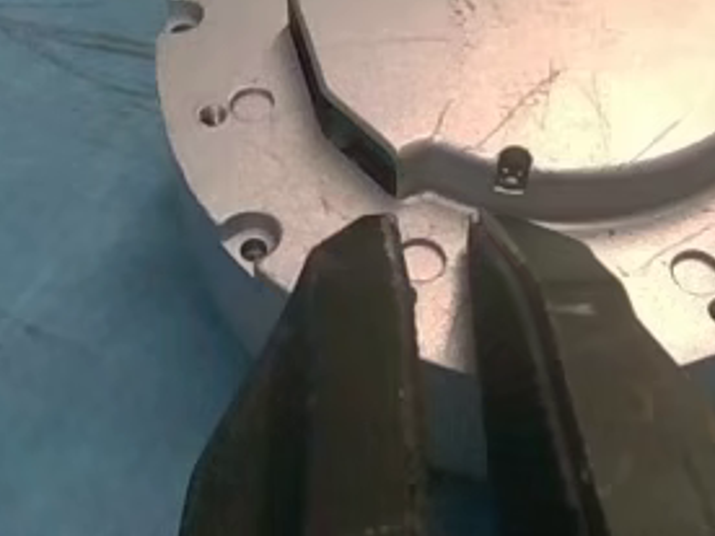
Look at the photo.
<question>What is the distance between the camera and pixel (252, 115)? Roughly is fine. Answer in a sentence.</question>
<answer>As far as I can tell, pixel (252, 115) is 0.12 metres from the camera.</answer>
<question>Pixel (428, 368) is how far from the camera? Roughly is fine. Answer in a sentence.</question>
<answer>Pixel (428, 368) sits 0.10 metres from the camera.</answer>
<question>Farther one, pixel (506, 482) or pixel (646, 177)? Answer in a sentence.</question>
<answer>From the camera's viewpoint, the farther of pixel (506, 482) and pixel (646, 177) is pixel (646, 177).</answer>
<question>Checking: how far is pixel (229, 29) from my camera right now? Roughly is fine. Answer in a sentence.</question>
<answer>From where the picture was taken, pixel (229, 29) is about 0.12 metres away.</answer>
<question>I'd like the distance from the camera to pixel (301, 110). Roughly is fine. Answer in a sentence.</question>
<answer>Looking through the camera, pixel (301, 110) is about 0.12 metres away.</answer>
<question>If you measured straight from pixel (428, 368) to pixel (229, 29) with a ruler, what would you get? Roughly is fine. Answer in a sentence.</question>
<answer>Measured point to point, pixel (428, 368) and pixel (229, 29) are 0.05 metres apart.</answer>
